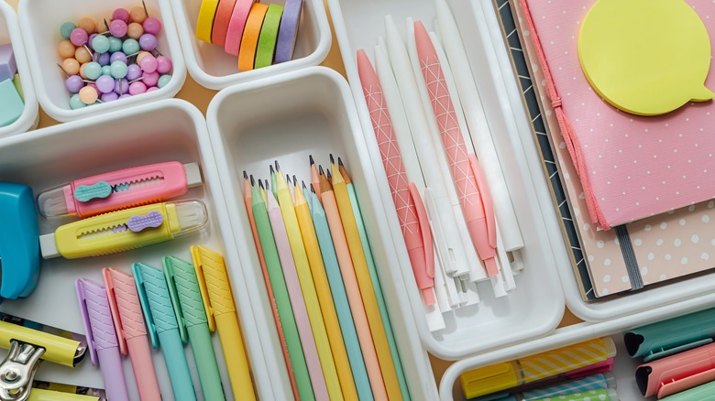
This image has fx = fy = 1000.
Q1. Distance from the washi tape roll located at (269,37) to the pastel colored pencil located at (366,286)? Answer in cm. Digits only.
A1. 13.6

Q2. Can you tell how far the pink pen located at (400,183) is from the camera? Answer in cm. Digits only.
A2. 49.8

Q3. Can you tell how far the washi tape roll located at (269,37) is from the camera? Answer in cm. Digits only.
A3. 50.5

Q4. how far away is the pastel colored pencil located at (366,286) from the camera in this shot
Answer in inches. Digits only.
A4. 20.0

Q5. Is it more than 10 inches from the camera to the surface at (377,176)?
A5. Yes

